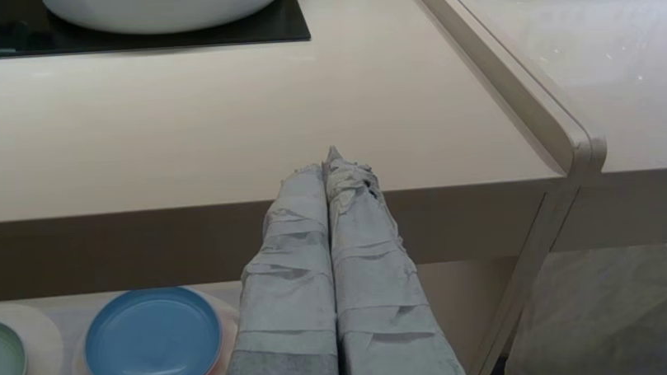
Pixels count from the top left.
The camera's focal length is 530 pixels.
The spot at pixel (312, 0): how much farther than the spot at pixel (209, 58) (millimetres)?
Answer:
approximately 135 millimetres
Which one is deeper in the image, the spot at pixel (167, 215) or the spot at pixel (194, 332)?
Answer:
the spot at pixel (194, 332)
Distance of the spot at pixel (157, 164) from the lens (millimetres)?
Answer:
approximately 412 millimetres
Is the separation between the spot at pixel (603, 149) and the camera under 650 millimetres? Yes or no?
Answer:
yes
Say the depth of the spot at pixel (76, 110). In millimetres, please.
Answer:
approximately 469 millimetres
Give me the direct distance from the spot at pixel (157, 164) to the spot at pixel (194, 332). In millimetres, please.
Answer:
approximately 414 millimetres
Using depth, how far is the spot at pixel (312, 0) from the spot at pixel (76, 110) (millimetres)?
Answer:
approximately 349 millimetres
